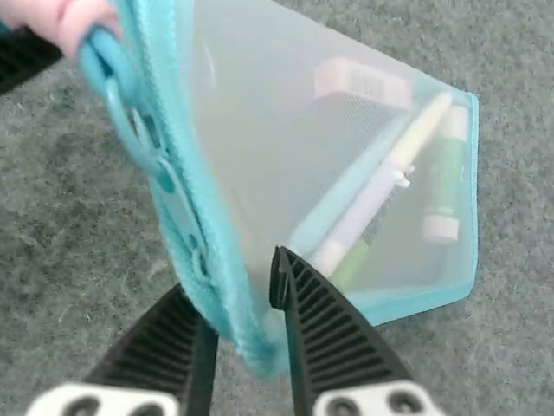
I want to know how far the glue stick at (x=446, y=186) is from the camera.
Relative to the camera, the glue stick at (x=446, y=186) sits at a depth of 23.9 cm.
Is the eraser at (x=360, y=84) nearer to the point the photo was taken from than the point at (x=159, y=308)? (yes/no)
No
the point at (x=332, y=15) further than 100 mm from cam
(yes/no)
Yes
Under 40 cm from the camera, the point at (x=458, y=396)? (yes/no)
Yes
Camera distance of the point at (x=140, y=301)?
The distance between the lens and the point at (x=140, y=301) is 19.8 cm.
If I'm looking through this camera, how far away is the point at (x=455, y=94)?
The z-distance from the camera to the point at (x=455, y=94) is 24.9 cm.
